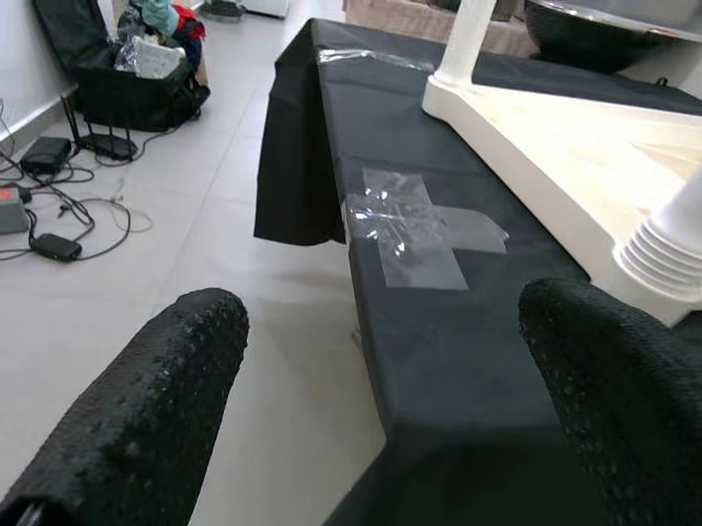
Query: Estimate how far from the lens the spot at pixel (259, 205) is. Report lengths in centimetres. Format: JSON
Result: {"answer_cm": 106.2}
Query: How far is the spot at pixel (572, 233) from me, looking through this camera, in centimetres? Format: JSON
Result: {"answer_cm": 35.8}
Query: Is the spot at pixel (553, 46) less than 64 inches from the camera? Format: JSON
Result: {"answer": true}
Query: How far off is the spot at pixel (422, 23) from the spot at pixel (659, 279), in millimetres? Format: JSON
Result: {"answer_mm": 1189}
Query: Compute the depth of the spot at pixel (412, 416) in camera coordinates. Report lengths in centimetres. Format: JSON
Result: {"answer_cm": 21.0}
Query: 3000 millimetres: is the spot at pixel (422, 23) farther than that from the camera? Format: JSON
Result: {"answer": false}
